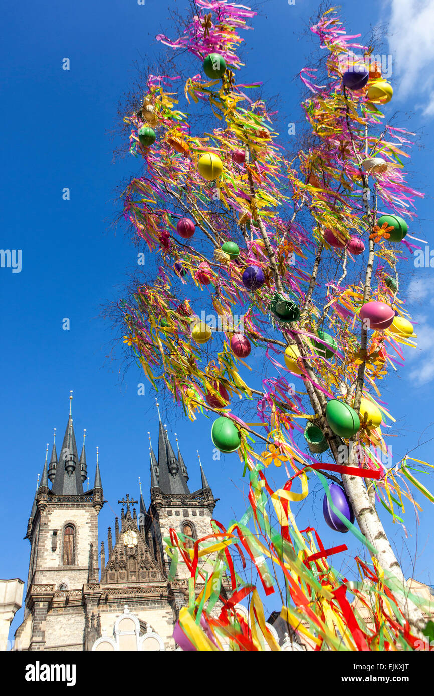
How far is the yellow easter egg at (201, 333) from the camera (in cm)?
348.4
